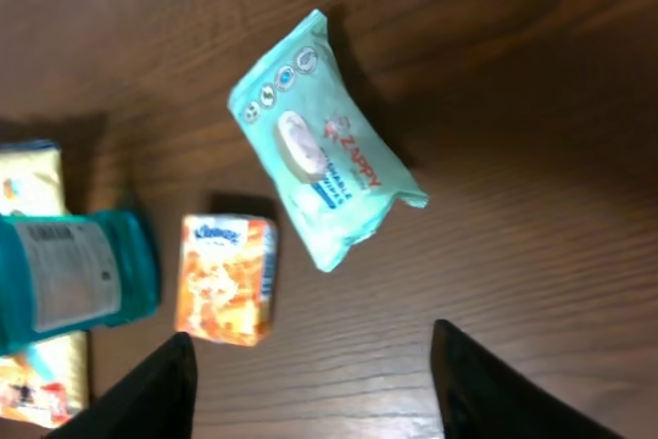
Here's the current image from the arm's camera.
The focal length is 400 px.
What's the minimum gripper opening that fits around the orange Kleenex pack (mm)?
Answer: Best guess: 57 mm.
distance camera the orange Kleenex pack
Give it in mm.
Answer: I'd say 236 mm.
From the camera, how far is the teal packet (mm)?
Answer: 202 mm, roughly.
